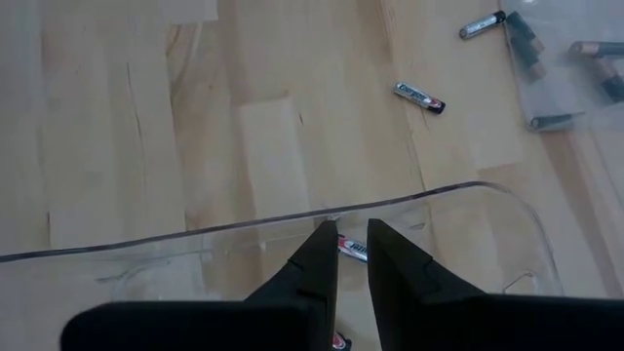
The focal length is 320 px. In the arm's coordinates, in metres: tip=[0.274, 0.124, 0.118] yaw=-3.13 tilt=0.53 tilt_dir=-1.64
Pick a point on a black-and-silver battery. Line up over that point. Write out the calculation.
Black-and-silver battery: pixel (406, 91)
Going straight down, the gripper lands at: (321, 231)
Gap right in the image ≈ 0.068 m
Gap up in the image ≈ 0.114 m
Image right, in the arm's axes = (cos(yaw), sin(yaw)) = (cos(-3.13), sin(-3.13)) = (-1.000, -0.012)
Image up, in the arm's axes = (-sin(yaw), cos(yaw)) = (0.012, -1.000)
Move = gap right × image right + gap up × image up = 0.068 × (-1.000, -0.012) + 0.114 × (0.012, -1.000) = (-0.067, -0.115) m
Goal = tip + move = (0.274, 0.124) + (-0.067, -0.115) = (0.207, 0.009) m
Length of the move = √((-0.067)² + (-0.115)²) = 0.133 m
Lined up to begin with (within 0.02 m)? 0.133 ≥ 0.02, so no
